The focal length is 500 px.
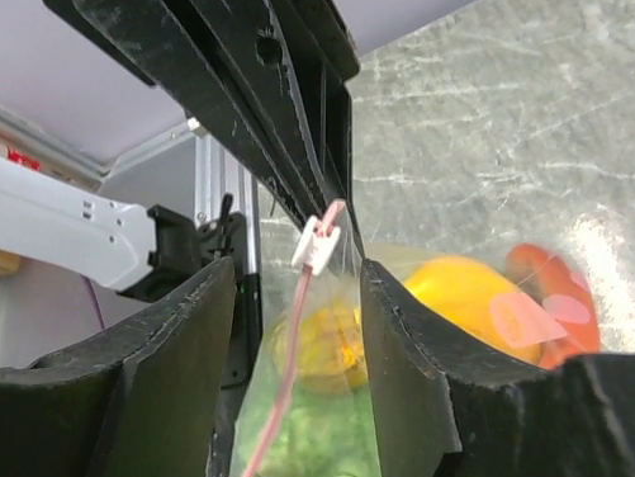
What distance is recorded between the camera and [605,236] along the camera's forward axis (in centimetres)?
40.2

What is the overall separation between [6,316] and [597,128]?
0.84 metres

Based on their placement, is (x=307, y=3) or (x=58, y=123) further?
(x=58, y=123)

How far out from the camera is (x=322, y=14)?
17.6 centimetres

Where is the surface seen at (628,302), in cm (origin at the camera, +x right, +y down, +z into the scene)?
(23.5, 4.8, 37.9)

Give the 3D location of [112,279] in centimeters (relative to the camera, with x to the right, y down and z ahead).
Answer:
(-17.6, 3.5, 42.6)

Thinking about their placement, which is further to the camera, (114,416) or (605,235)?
(605,235)

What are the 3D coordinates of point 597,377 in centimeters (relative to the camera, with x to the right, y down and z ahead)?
(1.9, 0.9, 3.4)

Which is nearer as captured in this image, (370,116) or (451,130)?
(451,130)

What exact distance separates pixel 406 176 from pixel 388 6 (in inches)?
8.78

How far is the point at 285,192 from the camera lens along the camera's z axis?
0.17 meters

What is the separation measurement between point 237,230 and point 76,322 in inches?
11.19

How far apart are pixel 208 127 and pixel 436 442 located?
12.9cm

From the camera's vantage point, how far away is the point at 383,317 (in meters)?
0.10

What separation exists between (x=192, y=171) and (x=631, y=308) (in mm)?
530

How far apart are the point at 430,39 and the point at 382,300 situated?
20.81 inches

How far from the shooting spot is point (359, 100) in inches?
22.91

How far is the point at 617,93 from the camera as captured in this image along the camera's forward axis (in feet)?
1.43

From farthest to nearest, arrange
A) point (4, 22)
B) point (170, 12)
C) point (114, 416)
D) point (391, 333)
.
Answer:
1. point (4, 22)
2. point (170, 12)
3. point (391, 333)
4. point (114, 416)

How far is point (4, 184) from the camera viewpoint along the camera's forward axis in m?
0.35

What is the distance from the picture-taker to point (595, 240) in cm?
40.5

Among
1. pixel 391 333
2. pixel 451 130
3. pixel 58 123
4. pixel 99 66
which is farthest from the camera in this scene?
pixel 58 123

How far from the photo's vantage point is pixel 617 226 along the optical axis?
0.40 meters
